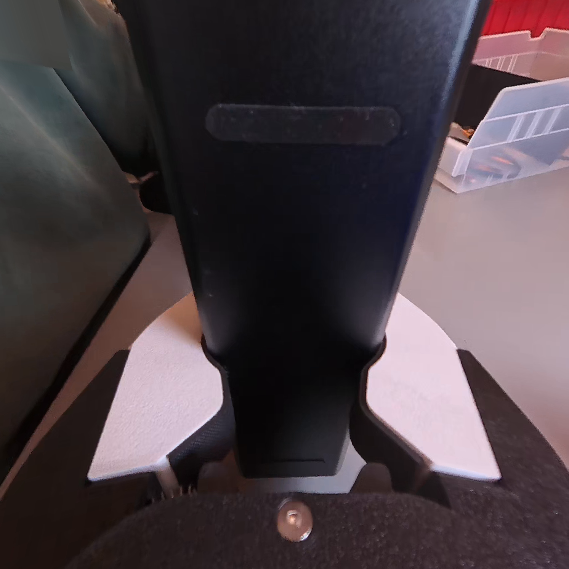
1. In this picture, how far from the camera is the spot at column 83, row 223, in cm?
Approximately 26 cm.
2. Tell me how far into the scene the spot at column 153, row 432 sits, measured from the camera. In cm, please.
Approximately 7 cm.
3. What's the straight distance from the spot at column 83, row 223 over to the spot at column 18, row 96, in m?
Approximately 0.09 m.
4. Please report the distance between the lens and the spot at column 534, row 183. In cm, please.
Approximately 35 cm.
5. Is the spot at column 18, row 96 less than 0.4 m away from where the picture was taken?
Yep.
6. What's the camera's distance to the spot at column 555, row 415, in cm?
Approximately 17 cm.
